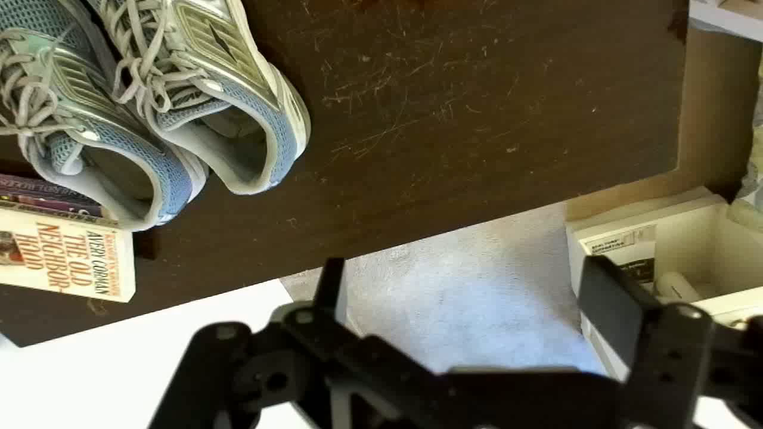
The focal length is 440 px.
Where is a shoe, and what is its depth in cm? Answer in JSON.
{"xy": [221, 105], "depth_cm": 34.0}
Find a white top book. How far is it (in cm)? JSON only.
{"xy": [64, 249], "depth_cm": 48.3}
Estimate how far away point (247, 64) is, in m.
0.37
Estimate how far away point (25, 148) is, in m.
0.35
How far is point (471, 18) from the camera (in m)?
0.41
